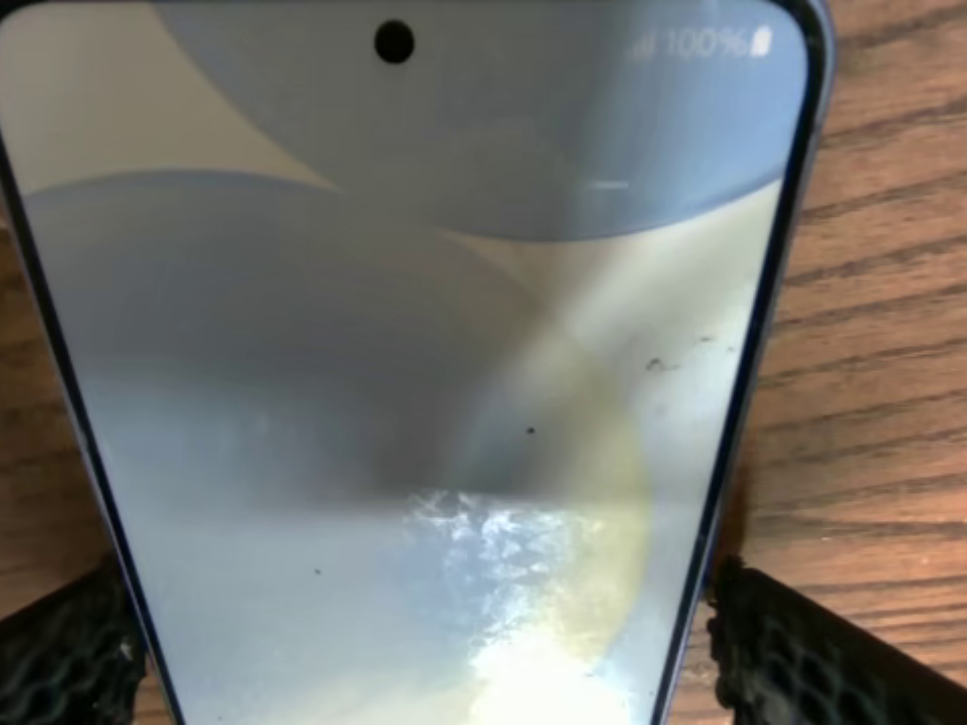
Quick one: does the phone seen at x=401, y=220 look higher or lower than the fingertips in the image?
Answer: higher
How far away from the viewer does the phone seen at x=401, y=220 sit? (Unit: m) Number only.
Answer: 0.065
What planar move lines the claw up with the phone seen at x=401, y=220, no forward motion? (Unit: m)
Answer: 0.002 left, 0.056 up
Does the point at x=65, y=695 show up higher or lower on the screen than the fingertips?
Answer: lower
